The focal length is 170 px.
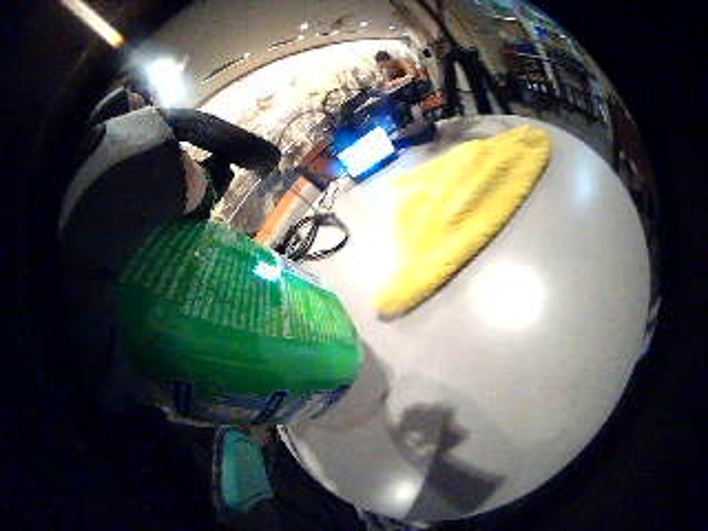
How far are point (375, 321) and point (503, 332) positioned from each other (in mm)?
133

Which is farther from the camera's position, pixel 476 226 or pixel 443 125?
pixel 443 125

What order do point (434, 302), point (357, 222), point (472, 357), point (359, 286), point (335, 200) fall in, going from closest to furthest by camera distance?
1. point (472, 357)
2. point (434, 302)
3. point (359, 286)
4. point (357, 222)
5. point (335, 200)

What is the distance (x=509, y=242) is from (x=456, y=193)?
0.09 meters

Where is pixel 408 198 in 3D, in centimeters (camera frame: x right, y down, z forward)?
(7.5, -8.9, 24.5)

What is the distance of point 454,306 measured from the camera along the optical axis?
0.15 metres

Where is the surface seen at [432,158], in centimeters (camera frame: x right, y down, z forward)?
(15.2, -20.3, 29.7)

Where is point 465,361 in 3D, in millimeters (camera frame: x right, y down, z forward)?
(93, 93, 114)

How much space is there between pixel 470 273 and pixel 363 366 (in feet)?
0.50

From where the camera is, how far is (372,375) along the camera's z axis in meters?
0.15

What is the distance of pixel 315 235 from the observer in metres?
0.36

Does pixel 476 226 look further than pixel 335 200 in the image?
No

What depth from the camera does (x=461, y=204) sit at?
0.18m

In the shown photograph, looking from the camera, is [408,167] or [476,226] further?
[408,167]

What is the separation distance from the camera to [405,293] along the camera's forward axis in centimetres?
16.2

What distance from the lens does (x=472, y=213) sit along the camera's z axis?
0.18 m

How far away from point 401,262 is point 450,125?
45.3 centimetres

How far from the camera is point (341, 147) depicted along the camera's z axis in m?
0.36

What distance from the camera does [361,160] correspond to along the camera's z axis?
0.35 meters

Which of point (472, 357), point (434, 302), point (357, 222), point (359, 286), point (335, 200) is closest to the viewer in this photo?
point (472, 357)

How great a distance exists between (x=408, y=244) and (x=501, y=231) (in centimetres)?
11.7

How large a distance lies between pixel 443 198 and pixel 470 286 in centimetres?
12.5

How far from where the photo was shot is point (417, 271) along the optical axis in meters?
0.17
